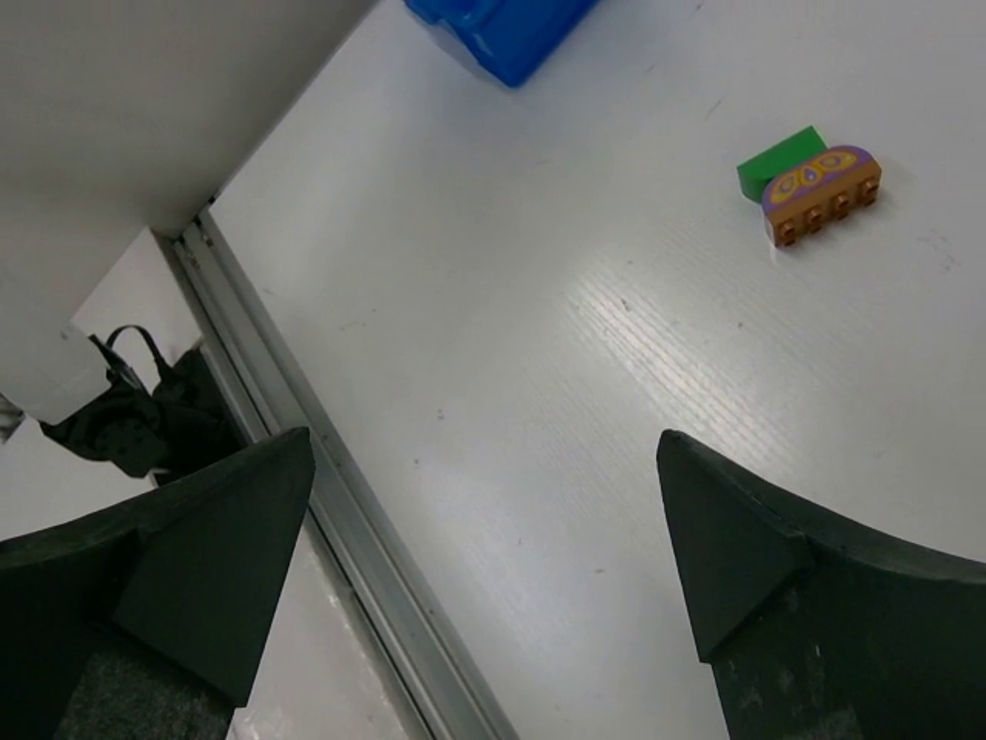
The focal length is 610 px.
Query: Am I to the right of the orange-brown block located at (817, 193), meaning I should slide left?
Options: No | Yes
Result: No
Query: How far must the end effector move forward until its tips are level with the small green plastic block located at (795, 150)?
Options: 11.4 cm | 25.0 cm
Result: 25.0 cm
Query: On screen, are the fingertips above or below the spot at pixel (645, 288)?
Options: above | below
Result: below
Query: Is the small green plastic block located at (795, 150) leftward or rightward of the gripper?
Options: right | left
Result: right
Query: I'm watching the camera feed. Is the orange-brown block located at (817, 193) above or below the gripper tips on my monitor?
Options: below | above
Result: above
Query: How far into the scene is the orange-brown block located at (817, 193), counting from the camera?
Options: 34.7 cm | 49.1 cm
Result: 34.7 cm
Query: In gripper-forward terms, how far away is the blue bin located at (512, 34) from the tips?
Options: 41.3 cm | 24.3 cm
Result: 41.3 cm
